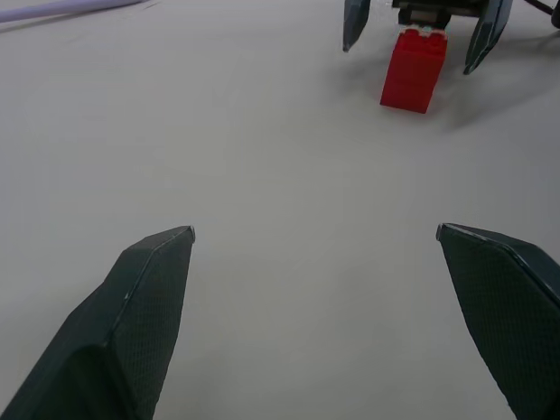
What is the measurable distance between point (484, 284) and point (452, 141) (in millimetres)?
153

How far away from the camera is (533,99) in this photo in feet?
0.78

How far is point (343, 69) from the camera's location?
268mm

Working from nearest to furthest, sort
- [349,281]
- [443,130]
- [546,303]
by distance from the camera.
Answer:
[546,303], [349,281], [443,130]

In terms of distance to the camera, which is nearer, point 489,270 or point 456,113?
point 489,270

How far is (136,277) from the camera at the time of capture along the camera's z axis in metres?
0.07

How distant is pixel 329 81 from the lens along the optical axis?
256 mm

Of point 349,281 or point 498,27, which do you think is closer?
point 349,281

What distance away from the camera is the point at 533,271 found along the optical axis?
0.220ft

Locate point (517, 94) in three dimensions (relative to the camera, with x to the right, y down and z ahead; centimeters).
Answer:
(16.4, -8.0, 24.4)

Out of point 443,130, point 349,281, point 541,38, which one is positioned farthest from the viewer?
point 541,38

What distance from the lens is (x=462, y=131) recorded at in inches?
8.52

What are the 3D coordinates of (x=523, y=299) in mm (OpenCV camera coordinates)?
(46, 17, 67)

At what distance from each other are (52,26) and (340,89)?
29.0 cm

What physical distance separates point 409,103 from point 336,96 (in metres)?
0.05

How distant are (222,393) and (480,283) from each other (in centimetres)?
6.5

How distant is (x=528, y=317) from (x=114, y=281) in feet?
0.26

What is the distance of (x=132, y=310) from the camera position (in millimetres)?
62

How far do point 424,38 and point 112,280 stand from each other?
0.23m

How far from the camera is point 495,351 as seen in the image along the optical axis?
7.5cm

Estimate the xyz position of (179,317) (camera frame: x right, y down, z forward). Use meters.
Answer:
(-0.024, 0.026, 0.086)

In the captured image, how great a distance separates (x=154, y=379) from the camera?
0.230 ft

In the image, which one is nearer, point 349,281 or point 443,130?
point 349,281
